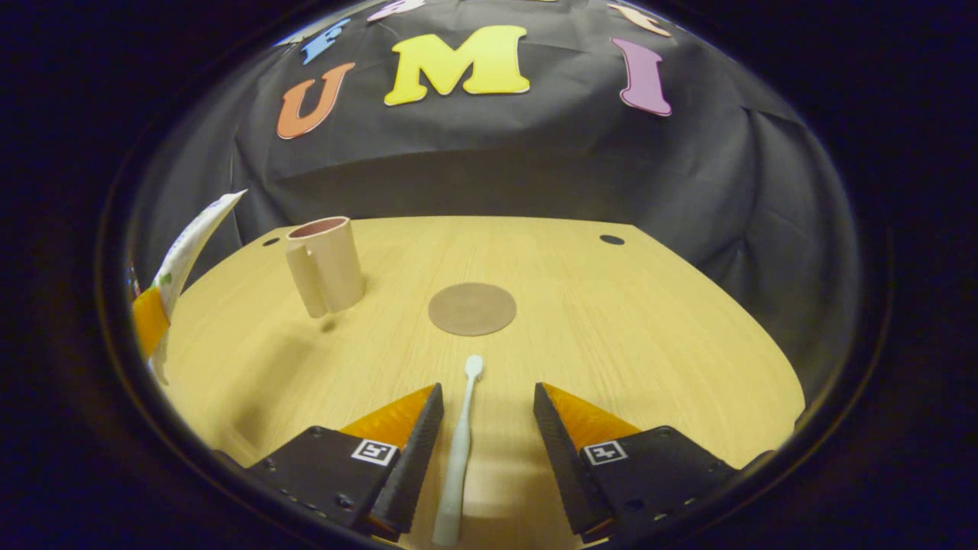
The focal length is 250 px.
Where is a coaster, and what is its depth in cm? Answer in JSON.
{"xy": [474, 308], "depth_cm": 26.8}
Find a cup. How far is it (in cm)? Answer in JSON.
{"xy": [321, 249], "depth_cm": 20.5}
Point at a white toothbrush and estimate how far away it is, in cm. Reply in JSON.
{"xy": [474, 360], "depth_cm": 19.1}
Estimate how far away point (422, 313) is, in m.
0.256
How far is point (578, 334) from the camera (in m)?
0.232
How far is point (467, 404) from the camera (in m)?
0.155
